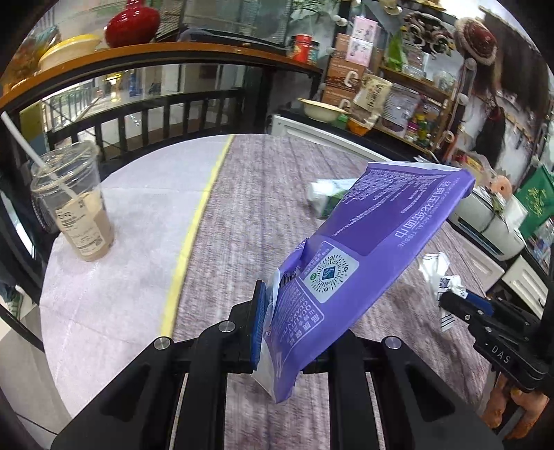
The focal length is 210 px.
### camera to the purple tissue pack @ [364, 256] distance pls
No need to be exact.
I'd say 3 inches.

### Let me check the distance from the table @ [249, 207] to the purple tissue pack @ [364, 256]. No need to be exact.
I get 10 inches.

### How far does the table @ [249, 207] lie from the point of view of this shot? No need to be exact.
The camera is 12 inches from the table @ [249, 207].

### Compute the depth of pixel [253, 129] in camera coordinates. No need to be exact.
It's about 52 inches away.

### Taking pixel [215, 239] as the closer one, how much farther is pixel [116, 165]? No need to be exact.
About 18 inches further away.

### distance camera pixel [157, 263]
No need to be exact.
Depth: 8 inches.

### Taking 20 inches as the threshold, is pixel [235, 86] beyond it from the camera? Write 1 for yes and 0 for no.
1

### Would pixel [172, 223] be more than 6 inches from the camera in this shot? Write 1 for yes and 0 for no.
1

